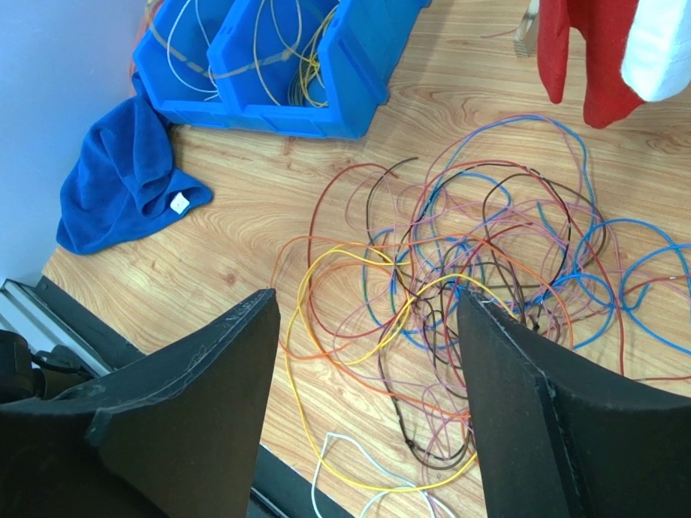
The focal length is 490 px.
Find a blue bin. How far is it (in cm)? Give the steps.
Position in the image: (382, 1)
Edge pixels: (208, 58), (399, 58)
Apparent size = 399 - 208 = 191 px
Real size ≈ 20.3 cm
Depth = focal length · real size / apparent size = 490 · 20.3 / 191 = 52.1 cm
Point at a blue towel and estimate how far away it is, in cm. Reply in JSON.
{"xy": [125, 182], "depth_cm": 63.8}
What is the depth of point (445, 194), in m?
0.443
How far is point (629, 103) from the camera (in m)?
0.269
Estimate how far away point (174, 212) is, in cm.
59.8
